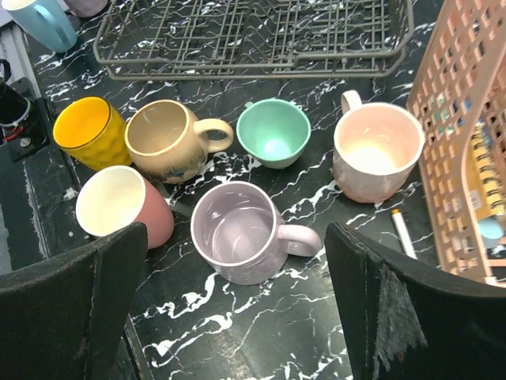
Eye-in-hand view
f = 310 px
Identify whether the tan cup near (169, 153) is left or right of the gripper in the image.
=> Going by the photo, left.
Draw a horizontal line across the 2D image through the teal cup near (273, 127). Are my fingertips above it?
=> No.
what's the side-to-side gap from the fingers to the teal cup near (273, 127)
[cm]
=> Close to 3.9 cm right.
